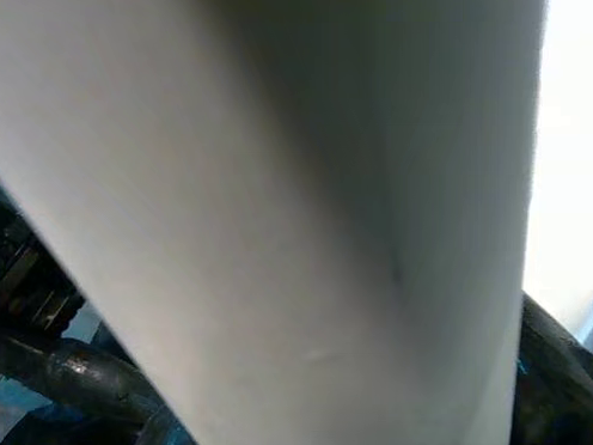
Point (548,364) has a depth from the camera of 6.1 cm.
Point (101,20) and point (370,8) are 2.1 cm apart.
The distance of point (175,158) from point (57,395) is about 11.1 cm.
The range from the camera to point (288,229) is 4.5 cm.
From where the picture was taken, point (57,395) is about 12.6 cm away.
Measured from the camera, point (269,74) is 4.0 cm away.
Point (101,20) appears at a camera distance of 3.9 cm.
Going straight from point (288,229) to point (548,364) covers 4.1 cm.
